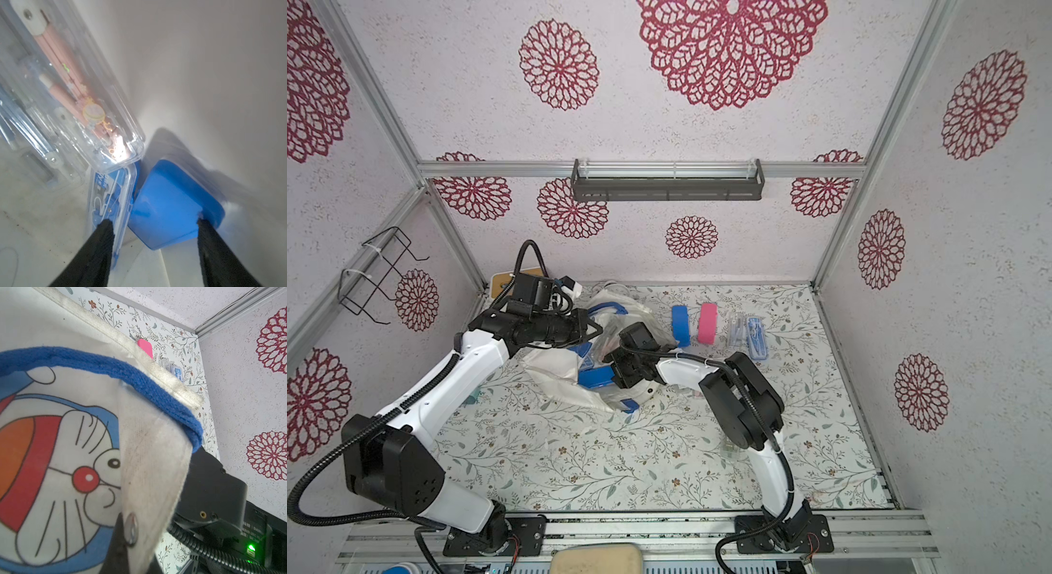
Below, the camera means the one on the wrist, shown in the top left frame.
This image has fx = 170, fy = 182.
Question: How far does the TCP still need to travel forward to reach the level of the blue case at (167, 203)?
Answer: 0.7 inches

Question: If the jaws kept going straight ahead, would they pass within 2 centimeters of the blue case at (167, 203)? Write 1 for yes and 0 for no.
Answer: 1

